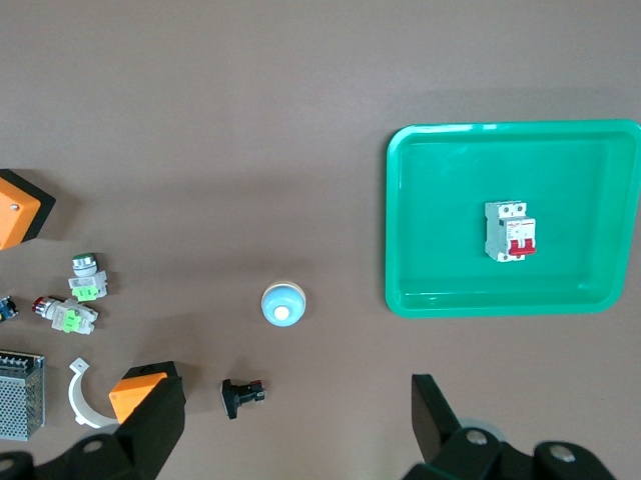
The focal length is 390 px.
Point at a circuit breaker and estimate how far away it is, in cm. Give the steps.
Position in the image: (511, 240)
Edges: (487, 231), (535, 231)
Size in pixels = 535 − 487 = 48 px
Actual size ≈ 6.1 cm
Depth = focal length × actual size / size in pixels = 390 × 6.1 / 48 = 49.6 cm
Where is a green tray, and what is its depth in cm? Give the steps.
Position in the image: (575, 170)
Edges: (510, 123), (516, 314)
Size in pixels = √((516 − 510)² + (314 − 123)²) = 191 px
Actual size ≈ 26.2 cm
Depth = focal length × actual size / size in pixels = 390 × 26.2 / 191 = 53.5 cm
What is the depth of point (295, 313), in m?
0.538
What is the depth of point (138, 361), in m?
0.595
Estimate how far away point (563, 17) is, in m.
0.478
